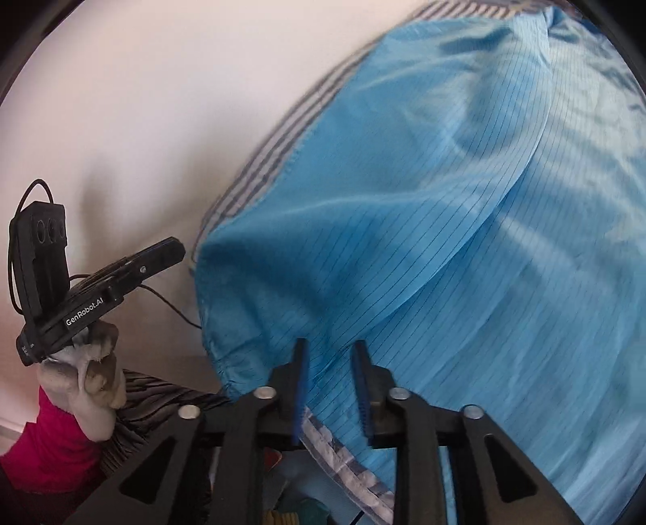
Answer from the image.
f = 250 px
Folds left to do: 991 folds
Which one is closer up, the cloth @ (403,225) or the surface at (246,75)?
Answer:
The cloth @ (403,225) is closer.
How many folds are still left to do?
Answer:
991 folds
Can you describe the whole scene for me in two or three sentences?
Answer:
A large light blue cloth with thin dark stripes is spread out across the view, with grey-and-white striped fabric along its edge and a pale surface beside it. On the left, a gloved hand at the end of a bright pink sleeve is next to a black handheld device with a cable. Two dark gripper jaws reach in from the bottom.
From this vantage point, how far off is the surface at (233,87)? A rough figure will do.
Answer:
Maybe 232 mm.
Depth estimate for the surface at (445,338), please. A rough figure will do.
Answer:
Looks like 105 mm.
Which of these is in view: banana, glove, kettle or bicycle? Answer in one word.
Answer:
Glove
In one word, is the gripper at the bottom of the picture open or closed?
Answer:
Open
